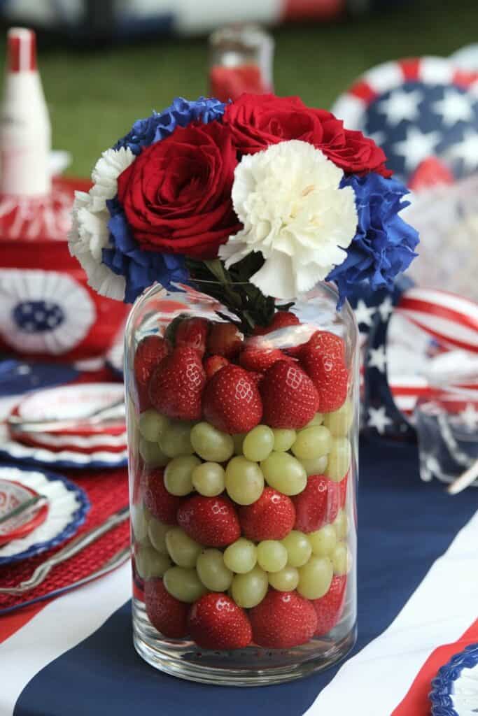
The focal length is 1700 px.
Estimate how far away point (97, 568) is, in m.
0.895
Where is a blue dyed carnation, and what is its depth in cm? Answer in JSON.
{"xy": [376, 237], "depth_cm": 75.8}
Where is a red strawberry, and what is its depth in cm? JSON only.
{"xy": [327, 368], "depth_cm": 77.5}
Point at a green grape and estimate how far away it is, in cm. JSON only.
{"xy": [243, 480], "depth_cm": 75.9}
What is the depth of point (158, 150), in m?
0.760
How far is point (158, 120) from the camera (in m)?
0.776
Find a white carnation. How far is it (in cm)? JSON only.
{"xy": [291, 217], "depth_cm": 73.0}
